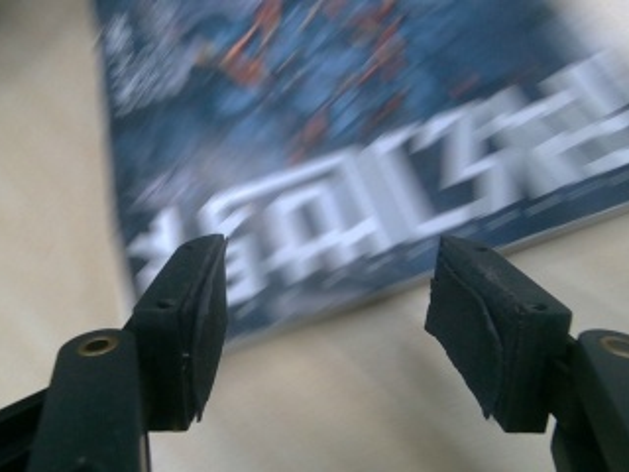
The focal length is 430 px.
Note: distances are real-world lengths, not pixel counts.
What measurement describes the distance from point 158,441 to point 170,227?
73 millimetres

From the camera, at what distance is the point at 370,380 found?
132 mm

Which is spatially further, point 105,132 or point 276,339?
point 105,132

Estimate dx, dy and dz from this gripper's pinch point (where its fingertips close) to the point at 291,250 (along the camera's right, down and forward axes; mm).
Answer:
(-10, -2, 34)

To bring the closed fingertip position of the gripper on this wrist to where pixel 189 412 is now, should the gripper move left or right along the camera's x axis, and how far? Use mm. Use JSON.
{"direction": "left", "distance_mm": 23}

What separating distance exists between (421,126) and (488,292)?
0.094 metres

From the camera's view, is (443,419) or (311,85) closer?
(443,419)

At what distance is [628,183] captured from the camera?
14.4 cm

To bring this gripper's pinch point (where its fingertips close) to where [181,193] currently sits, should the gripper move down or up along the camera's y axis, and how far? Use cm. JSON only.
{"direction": "up", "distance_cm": 2.3}

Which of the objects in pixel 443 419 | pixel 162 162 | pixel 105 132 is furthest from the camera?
pixel 105 132

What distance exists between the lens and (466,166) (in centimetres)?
15.0

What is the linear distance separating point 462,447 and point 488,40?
14.6cm

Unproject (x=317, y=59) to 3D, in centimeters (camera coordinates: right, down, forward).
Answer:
(0.1, -7.3, 17.7)

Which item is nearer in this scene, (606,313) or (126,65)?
(606,313)

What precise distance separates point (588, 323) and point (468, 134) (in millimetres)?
72

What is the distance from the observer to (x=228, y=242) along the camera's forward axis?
0.495 ft

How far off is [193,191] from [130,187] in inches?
1.10

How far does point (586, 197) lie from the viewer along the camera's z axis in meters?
0.143

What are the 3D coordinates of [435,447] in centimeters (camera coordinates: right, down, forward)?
(3.4, 6.0, 12.3)

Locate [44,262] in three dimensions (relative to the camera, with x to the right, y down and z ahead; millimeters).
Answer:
(-110, 11, 167)

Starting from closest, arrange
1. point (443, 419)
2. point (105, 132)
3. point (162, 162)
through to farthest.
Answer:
point (443, 419) → point (162, 162) → point (105, 132)

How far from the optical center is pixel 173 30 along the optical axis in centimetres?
19.9

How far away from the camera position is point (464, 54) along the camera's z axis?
16.8 centimetres

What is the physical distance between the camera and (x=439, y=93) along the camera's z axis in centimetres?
16.3

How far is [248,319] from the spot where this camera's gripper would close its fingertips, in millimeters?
44

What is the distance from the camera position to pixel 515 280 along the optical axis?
0.260ft

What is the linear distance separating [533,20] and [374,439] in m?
0.165
